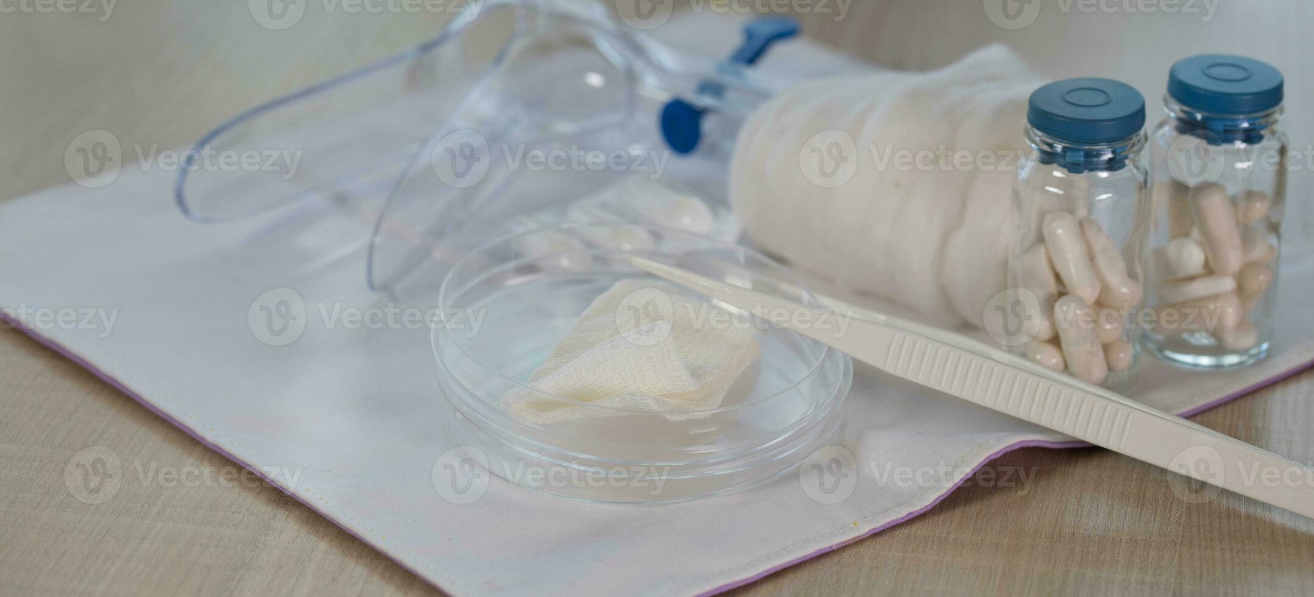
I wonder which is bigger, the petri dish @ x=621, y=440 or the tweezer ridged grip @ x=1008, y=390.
the petri dish
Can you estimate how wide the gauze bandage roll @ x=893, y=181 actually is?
~7.1 centimeters
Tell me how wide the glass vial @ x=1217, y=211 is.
~2.9 centimeters
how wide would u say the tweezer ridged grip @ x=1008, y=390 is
~0.9 centimeters
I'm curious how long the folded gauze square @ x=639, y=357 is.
~5.8 centimeters
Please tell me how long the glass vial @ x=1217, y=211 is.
~7.3 centimeters
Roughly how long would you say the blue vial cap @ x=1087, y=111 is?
~2.5 centimeters
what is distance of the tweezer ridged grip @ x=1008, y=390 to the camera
~38.5 centimeters
